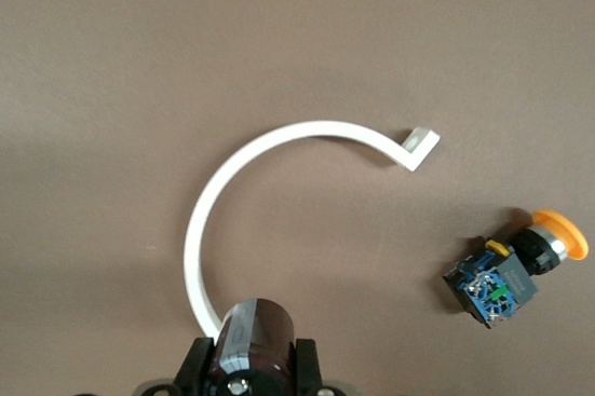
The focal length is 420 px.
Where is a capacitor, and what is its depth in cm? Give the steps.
Pixel: (253, 358)
Edge pixels: (209, 370), (294, 366)
Apparent size = √((294 − 209)² + (370 − 366)²) = 85 px
Actual size ≈ 2.7 cm
Distance = focal length × actual size / apparent size = 420 × 2.7 / 85 = 13.3 cm
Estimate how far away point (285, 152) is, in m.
0.252
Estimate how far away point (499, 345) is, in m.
0.288
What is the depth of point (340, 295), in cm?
26.8
